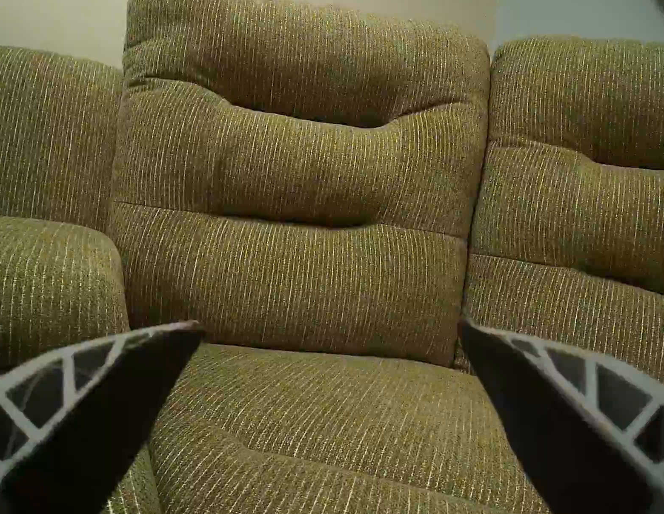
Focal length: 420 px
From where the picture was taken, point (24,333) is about 30.9 cm away.
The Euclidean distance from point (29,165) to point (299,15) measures 54.1 cm.
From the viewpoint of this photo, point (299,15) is 70.5 cm away.
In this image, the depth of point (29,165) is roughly 63.3 cm.
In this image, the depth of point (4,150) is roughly 61.1 cm.
